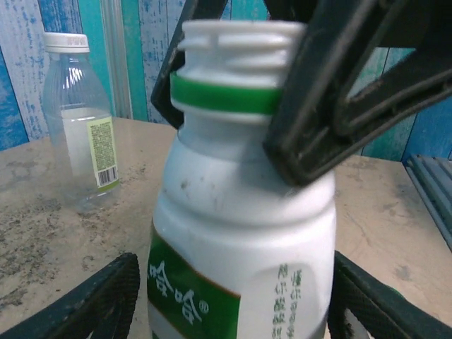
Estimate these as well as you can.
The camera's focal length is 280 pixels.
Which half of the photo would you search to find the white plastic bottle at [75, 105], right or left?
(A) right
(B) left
B
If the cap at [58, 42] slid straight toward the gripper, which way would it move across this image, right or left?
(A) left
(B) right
B
